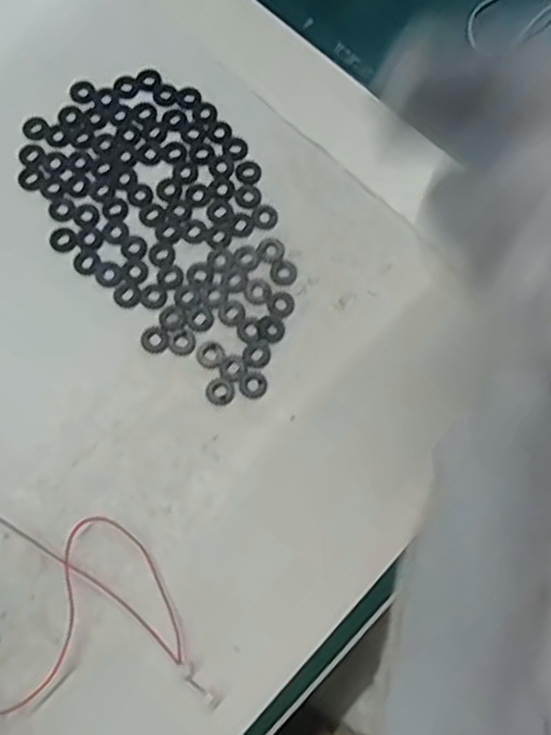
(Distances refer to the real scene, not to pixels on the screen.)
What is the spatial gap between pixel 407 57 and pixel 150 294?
6.00 inches

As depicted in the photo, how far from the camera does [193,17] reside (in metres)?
0.30

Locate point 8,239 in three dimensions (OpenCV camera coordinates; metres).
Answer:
(-0.107, -0.051, 0.274)

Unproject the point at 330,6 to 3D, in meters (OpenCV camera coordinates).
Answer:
(0.024, -0.160, 0.306)

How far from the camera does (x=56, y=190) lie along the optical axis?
28.0 cm

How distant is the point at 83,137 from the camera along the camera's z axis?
0.29m

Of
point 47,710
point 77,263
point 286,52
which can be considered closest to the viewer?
point 47,710

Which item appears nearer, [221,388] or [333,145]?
[221,388]

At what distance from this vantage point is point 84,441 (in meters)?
0.26

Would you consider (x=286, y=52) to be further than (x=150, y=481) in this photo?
Yes

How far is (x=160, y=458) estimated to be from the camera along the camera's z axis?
0.25 m

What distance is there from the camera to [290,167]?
284 millimetres

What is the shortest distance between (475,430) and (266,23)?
197 millimetres

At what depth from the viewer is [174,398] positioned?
0.850 feet

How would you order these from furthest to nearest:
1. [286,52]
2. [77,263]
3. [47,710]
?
1. [286,52]
2. [77,263]
3. [47,710]

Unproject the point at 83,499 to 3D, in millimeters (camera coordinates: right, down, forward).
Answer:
(-70, 48, 249)

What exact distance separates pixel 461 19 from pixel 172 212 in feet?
0.50

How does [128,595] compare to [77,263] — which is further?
[77,263]

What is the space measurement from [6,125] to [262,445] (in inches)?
6.78

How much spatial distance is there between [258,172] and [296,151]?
18 mm

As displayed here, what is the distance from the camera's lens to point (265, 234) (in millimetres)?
277

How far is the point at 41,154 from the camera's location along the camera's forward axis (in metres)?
0.28

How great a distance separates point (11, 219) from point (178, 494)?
0.429ft
